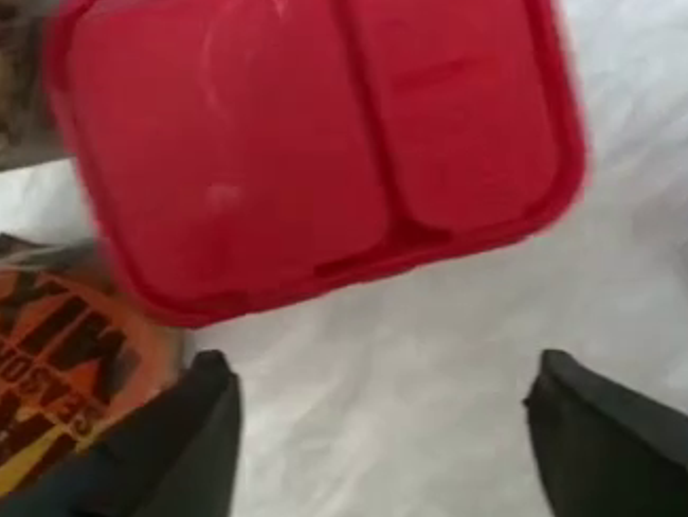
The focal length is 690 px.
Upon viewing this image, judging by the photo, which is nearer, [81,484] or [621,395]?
[81,484]

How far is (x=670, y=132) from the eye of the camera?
17.7 cm

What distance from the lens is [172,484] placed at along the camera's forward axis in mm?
70

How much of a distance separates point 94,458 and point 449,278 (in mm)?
128

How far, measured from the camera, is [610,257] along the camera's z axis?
0.602 feet

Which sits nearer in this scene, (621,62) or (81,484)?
(81,484)

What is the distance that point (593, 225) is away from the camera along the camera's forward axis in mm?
182

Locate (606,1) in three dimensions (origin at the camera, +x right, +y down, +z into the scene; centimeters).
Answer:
(6.4, -6.3, 17.1)

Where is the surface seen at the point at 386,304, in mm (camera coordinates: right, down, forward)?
(11, 12, 185)

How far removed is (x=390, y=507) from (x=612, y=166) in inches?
4.42

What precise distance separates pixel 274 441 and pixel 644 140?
12.7 cm

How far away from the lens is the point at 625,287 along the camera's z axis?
18.5 cm

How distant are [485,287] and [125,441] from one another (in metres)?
0.13

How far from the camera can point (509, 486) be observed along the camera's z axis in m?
0.20

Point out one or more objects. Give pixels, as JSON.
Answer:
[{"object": "red container", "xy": [310, 94]}]

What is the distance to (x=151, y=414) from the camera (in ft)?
0.27

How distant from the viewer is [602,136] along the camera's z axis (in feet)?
0.58

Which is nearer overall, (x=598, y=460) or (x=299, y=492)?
(x=598, y=460)
